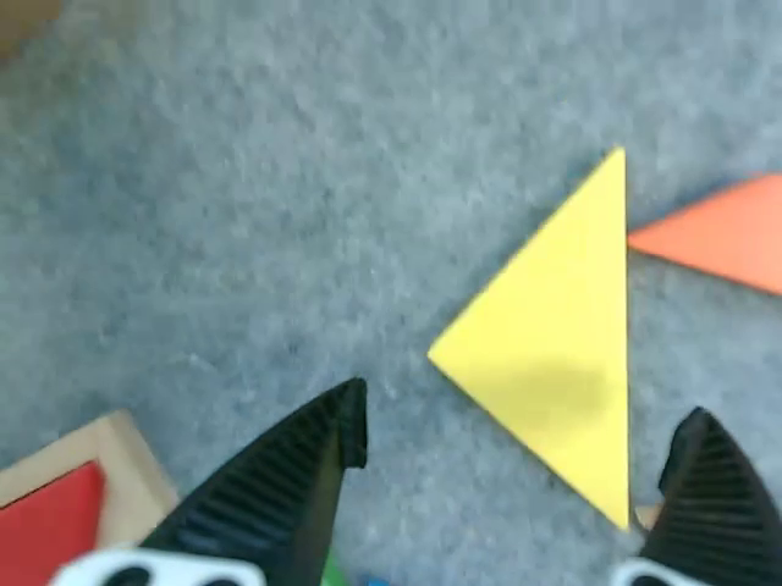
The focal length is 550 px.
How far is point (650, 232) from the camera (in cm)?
13.0
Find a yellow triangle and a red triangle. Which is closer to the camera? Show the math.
Yellow triangle: at (551, 355), depth: about 13.9 cm
Red triangle: at (44, 529), depth: about 17.4 cm
Depths: 13.9 < 17.4
Closer: yellow triangle
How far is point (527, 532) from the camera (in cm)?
15.6
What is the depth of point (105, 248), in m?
0.166
